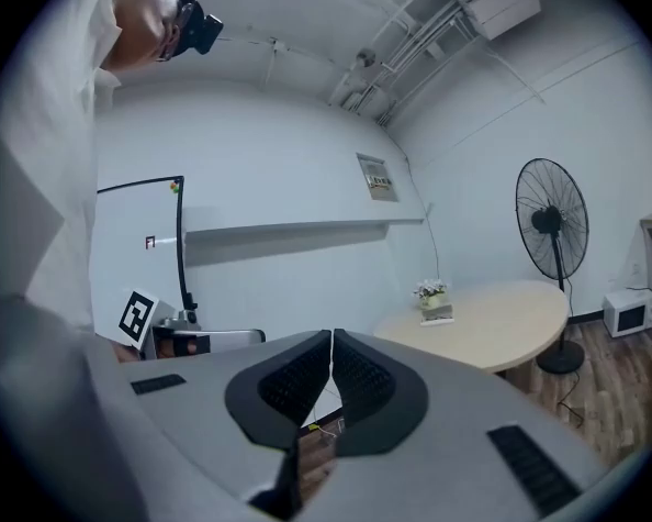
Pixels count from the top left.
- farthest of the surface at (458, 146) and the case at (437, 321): The surface at (458, 146)
